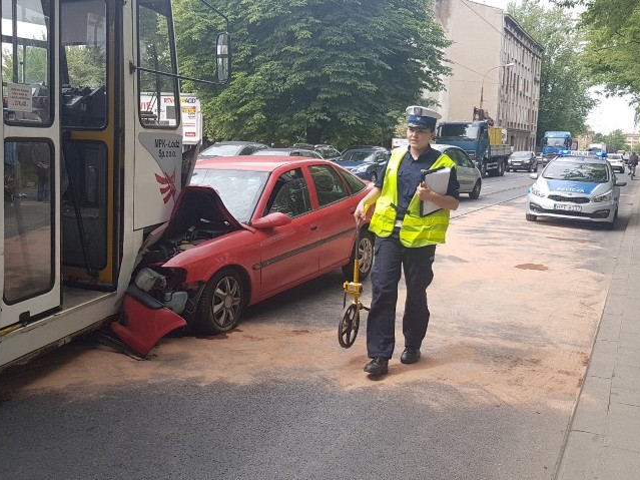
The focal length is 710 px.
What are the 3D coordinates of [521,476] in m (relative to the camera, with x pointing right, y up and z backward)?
(1.09, -1.29, -3.94)

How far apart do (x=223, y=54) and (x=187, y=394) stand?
2.80 meters

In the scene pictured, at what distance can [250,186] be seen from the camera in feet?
23.9

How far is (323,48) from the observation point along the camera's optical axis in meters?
27.4

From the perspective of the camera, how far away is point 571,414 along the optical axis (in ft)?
16.0

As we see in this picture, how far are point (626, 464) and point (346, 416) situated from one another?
1.65 meters

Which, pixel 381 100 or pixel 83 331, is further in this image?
pixel 381 100

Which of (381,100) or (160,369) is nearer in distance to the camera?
(160,369)

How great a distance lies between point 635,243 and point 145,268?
1059 cm

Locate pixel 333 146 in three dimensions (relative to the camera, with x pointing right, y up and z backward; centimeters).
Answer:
(51, 370, -2837)

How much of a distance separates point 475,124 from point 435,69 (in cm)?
666

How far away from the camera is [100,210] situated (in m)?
5.48

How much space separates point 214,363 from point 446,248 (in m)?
7.06

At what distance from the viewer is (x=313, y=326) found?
6.88 m

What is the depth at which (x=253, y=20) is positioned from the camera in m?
26.6

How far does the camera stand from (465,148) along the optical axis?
119ft

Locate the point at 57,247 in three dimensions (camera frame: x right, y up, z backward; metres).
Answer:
(-1.79, -0.05, -4.80)

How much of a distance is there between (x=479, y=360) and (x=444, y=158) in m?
1.77

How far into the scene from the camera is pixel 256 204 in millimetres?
7029

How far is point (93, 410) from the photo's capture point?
4.56 metres

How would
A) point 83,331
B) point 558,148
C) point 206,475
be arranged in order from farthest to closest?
1. point 558,148
2. point 83,331
3. point 206,475

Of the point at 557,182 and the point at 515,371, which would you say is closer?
the point at 515,371

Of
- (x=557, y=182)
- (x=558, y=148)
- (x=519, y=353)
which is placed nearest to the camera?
(x=519, y=353)
